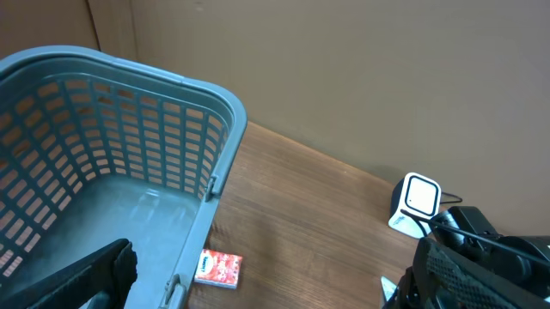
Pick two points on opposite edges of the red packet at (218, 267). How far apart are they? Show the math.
Real size ≈ 5.2 cm
Opposite edges: (215, 284), (221, 253)
Apparent size = sqrt((221 - 215)^2 + (284 - 253)^2) = 32 px
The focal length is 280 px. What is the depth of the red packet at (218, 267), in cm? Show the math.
Distance from the camera = focal length * real size / apparent size = 280 * 5.2 / 32 = 45.5 cm
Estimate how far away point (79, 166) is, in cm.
47.9
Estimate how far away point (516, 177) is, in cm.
61.9
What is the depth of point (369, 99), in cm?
62.8
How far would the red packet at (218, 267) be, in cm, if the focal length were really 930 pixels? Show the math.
Distance from the camera = focal length * real size / apparent size = 930 * 5.2 / 32 = 151.1 cm
